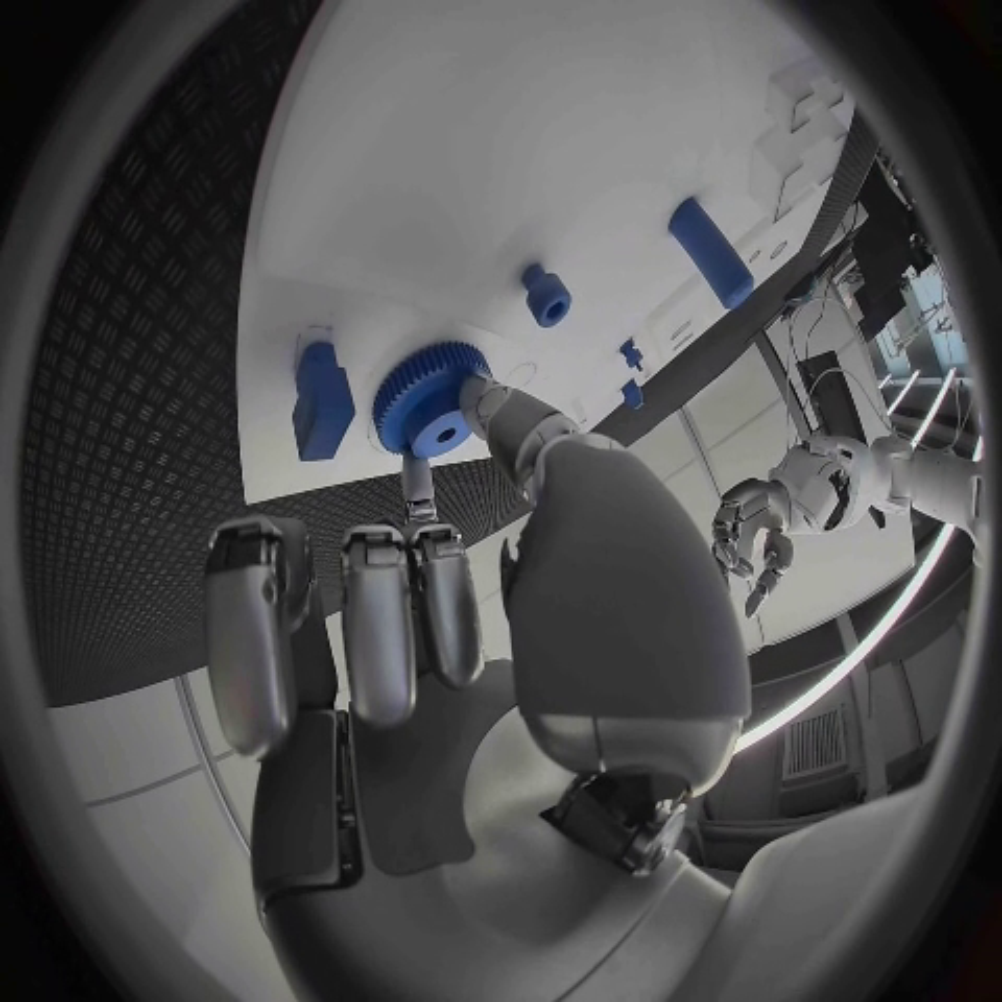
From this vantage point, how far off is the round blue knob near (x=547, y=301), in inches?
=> About 3.1 inches from the camera.
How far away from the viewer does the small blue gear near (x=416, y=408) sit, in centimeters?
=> About 12.3 centimeters.
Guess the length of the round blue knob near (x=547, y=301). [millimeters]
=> Roughly 18 millimeters at its longest.
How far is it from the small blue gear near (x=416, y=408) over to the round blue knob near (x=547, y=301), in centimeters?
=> approx 7.0 centimeters
